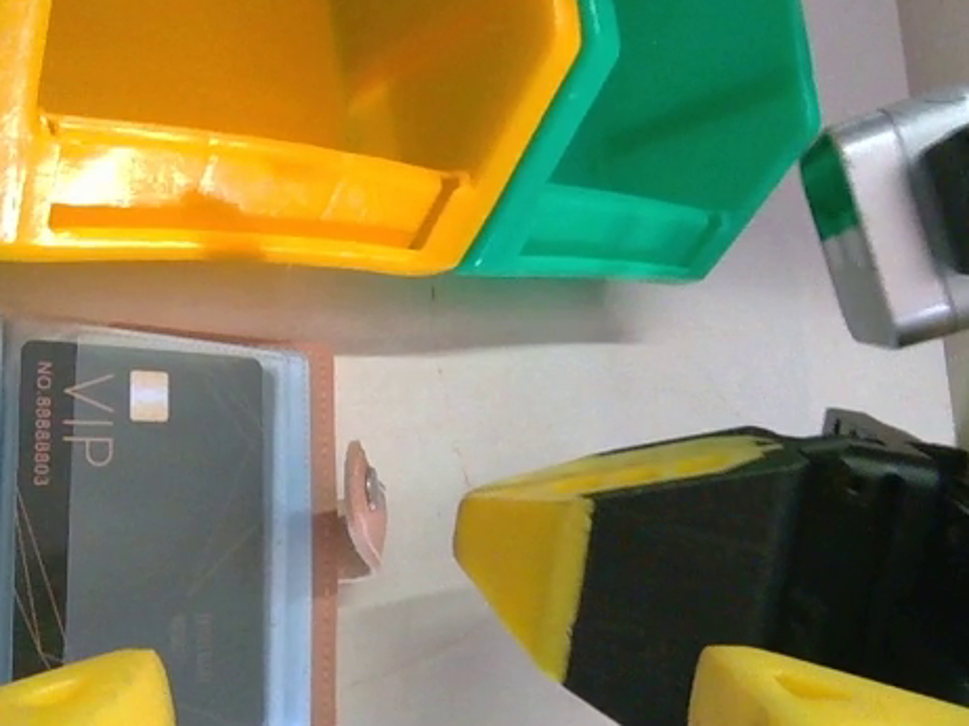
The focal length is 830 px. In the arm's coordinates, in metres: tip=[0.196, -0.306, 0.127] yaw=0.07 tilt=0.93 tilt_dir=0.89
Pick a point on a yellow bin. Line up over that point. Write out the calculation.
Yellow bin: pixel (227, 227)
Going straight down, the gripper lands at: (99, 622)
Gap right in the picture ~ 0.013 m
Gap up in the picture ~ 0.079 m
Picture right, in the arm's axes = (cos(yaw), sin(yaw)) = (cos(0.07), sin(0.07)) = (0.998, 0.070)
Picture up, in the arm's axes = (-sin(yaw), cos(yaw)) = (-0.070, 0.998)
Move = gap right * picture right + gap up * picture up = 0.013 * (0.998, 0.070) + 0.079 * (-0.070, 0.998) = (0.007, 0.080) m
Target = tip + move = (0.196, -0.306) + (0.007, 0.080) = (0.203, -0.226) m
Distance to move = sqrt(0.007**2 + 0.080**2) = 0.080 m
Lined up before the move (within 0.02 m)? 0.080 >= 0.02, so no
